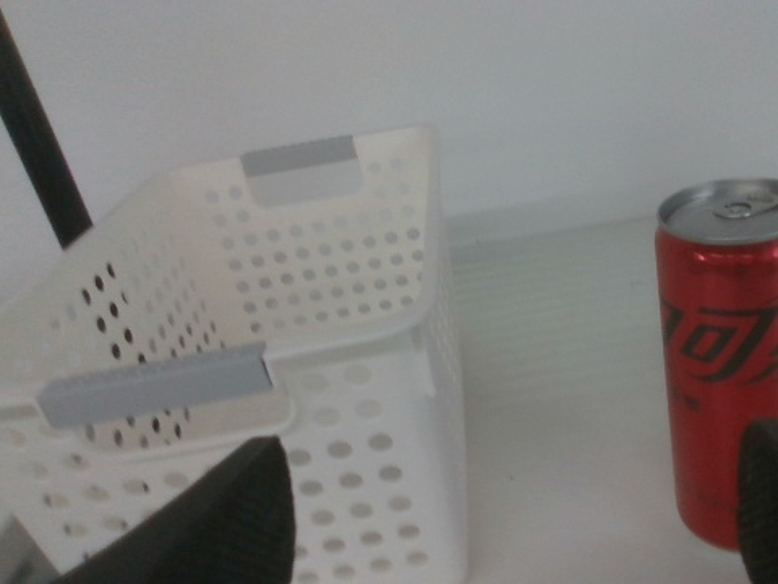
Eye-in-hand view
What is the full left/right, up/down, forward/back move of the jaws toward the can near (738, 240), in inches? 3 inches to the right, 0 inches up, 5 inches forward
